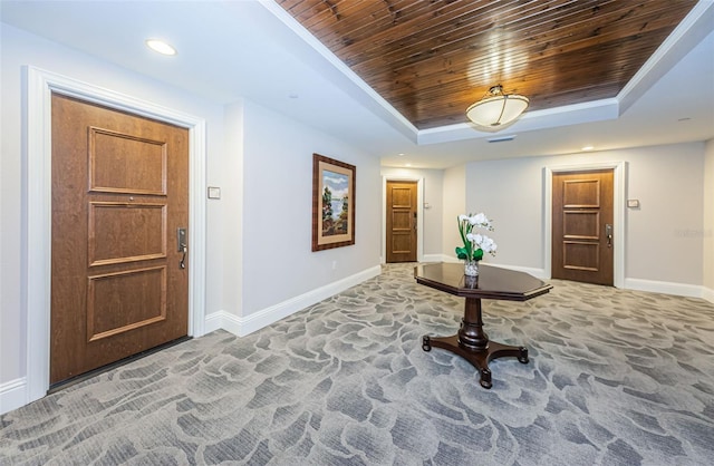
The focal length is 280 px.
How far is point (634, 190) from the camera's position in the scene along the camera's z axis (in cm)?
457

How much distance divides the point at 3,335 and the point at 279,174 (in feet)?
7.89

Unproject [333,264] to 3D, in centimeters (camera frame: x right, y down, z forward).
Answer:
(-37, 49, 422)

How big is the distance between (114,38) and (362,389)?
295 cm

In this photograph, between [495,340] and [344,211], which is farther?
[344,211]

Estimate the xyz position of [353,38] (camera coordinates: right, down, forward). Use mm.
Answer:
(-30, -1516, 2148)

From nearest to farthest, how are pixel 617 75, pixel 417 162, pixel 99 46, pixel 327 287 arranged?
1. pixel 99 46
2. pixel 617 75
3. pixel 327 287
4. pixel 417 162

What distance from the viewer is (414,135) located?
4395mm

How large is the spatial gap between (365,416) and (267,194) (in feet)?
7.72

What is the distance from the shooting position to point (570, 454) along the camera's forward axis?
1451 millimetres

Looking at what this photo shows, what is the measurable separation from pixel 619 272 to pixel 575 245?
2.42 ft

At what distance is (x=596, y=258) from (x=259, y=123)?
5.87 metres

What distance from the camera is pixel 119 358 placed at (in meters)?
2.31

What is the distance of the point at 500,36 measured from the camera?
2.12m

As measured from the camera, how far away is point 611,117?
3.26 meters

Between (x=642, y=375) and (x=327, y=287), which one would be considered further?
(x=327, y=287)

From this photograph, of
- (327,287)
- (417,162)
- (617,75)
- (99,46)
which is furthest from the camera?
(417,162)

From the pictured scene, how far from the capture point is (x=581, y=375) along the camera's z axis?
2.16m

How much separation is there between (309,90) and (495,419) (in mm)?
2925

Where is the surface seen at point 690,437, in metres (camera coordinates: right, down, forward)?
(1.88, 1.16, 1.56)

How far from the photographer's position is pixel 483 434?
1587mm

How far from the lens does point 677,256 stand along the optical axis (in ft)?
14.1

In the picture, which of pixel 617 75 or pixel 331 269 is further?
pixel 331 269
